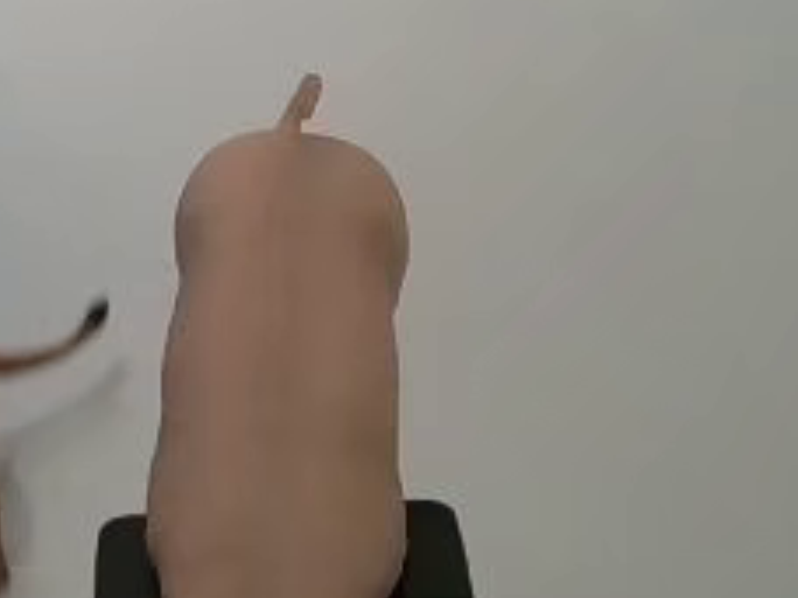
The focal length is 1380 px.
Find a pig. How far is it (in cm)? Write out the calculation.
Pixel: (281, 361)
Endpoints: (159, 441), (399, 488)
Size in the image = sqrt((399 - 159)**2 + (488 - 441)**2) = 245 px
Actual size ~ 2.9 cm
Depth = focal length * actual size / size in the image = 1380 * 2.9 / 245 = 16.3 cm
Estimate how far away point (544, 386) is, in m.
0.271
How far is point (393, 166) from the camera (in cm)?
32.0
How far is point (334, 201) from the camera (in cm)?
17.0
